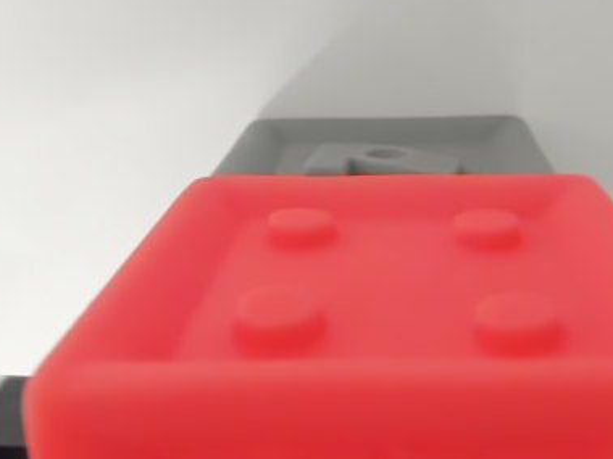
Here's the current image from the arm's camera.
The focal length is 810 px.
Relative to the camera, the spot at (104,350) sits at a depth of 0.071 metres.
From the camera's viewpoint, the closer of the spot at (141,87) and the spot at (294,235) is the spot at (294,235).
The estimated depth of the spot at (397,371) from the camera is 0.066 metres.
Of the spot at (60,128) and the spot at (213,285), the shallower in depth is the spot at (213,285).
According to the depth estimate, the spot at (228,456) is 0.067 metres from the camera.
